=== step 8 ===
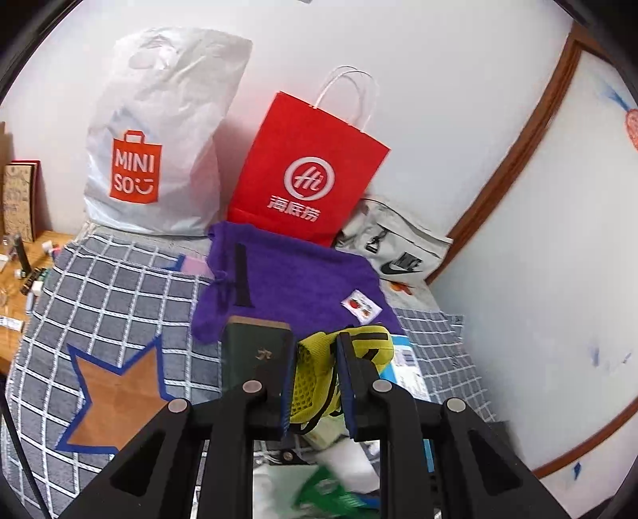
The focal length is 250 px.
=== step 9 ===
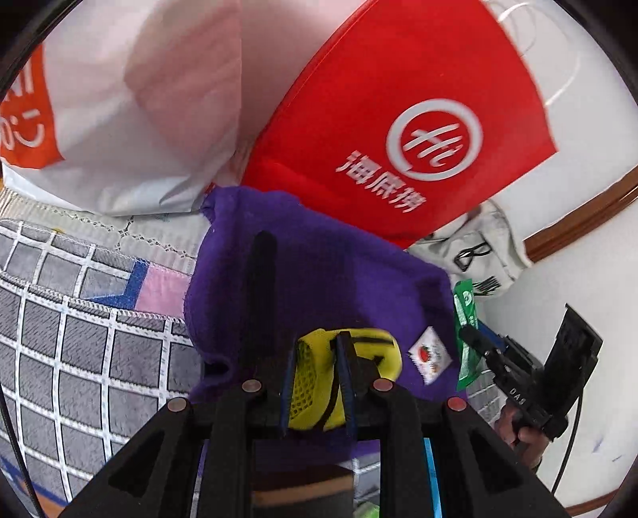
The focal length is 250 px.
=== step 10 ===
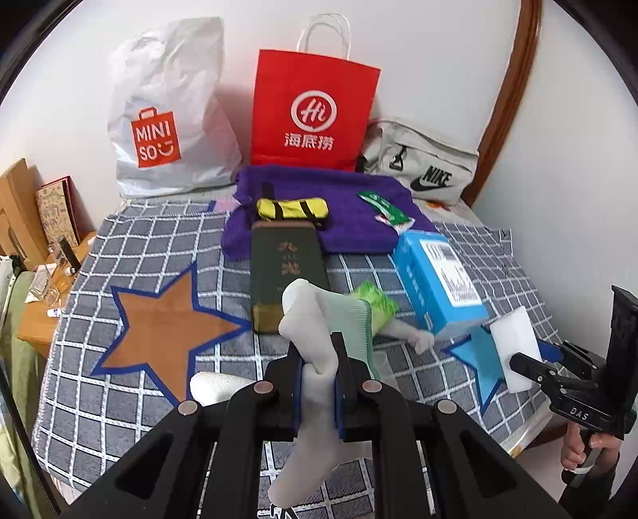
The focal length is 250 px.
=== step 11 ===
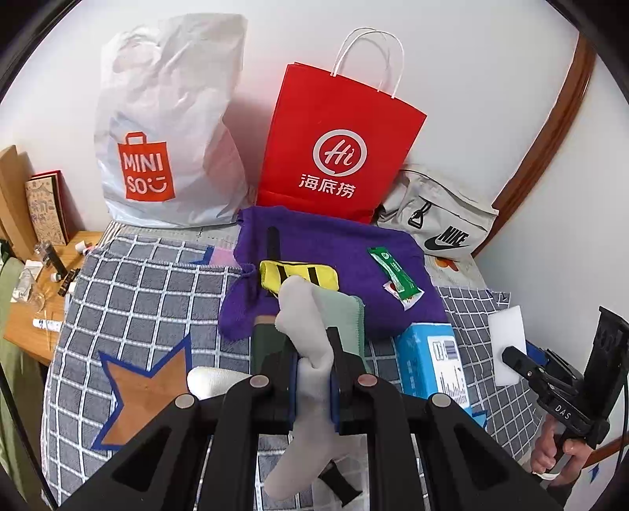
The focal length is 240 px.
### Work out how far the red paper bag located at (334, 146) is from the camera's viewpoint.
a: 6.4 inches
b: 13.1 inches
b: 13.1 inches

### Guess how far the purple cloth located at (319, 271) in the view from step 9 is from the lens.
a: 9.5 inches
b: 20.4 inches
a: 9.5 inches

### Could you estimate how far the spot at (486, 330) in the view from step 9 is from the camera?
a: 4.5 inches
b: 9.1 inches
b: 9.1 inches

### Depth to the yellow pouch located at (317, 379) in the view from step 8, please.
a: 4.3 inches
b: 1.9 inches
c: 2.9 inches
a: 4.3 inches

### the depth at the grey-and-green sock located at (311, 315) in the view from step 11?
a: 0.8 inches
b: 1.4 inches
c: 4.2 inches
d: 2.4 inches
c: 4.2 inches

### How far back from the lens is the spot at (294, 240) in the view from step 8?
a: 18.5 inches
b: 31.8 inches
a: 18.5 inches

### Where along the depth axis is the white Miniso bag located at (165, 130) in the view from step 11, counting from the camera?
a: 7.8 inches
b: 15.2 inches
a: 7.8 inches

